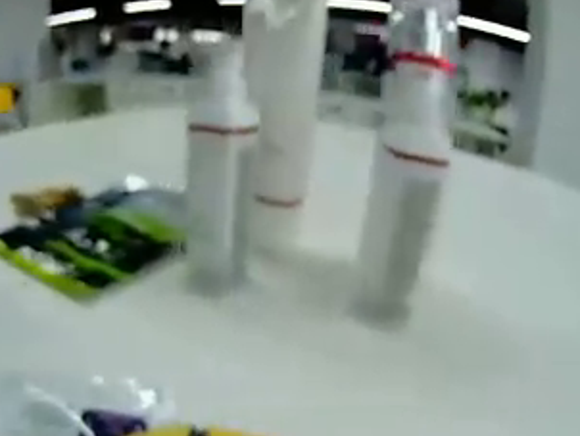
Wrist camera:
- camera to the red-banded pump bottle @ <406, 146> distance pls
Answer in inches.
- 6.9 inches
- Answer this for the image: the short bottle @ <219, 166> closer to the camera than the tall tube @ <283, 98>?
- Yes
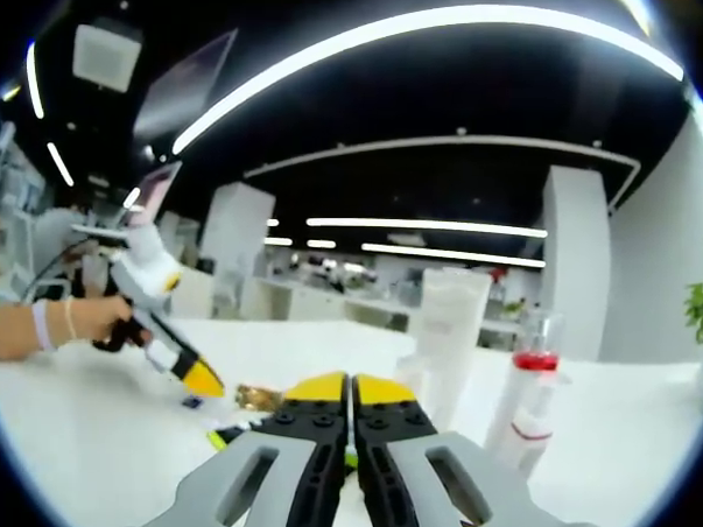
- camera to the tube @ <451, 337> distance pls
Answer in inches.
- 7.0 inches
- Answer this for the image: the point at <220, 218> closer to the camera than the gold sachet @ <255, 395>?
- No
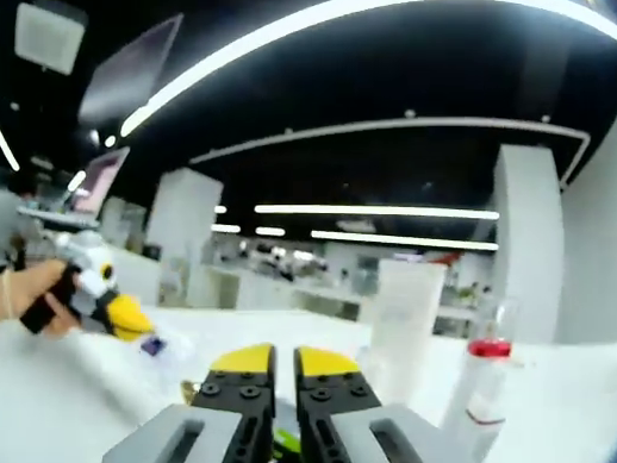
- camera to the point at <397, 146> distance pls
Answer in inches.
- 121.8 inches
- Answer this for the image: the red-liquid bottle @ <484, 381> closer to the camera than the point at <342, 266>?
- Yes
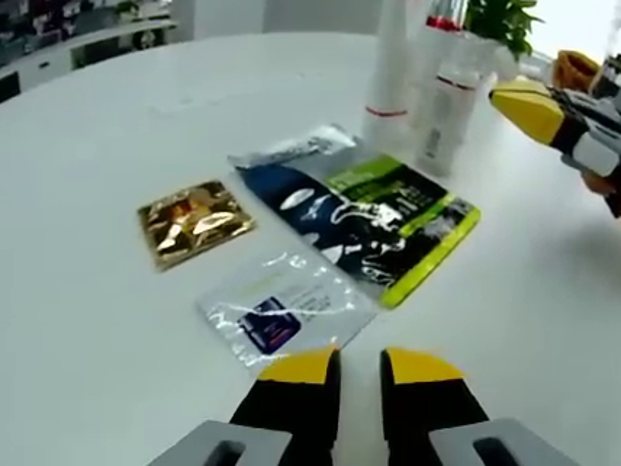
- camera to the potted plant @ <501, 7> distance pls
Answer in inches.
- 22.8 inches
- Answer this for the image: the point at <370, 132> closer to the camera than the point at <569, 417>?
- No
